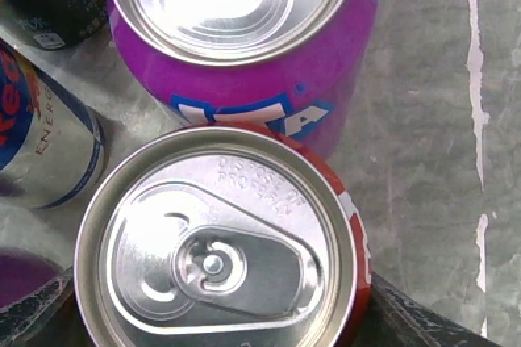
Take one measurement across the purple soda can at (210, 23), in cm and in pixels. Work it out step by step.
Physical size ≈ 5.9 cm
Edge pixels: (111, 23), (372, 23)
Size in pixels = 372 − 111 = 261 px
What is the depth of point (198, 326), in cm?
10.6
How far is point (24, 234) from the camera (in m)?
0.226
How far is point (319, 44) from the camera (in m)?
0.109
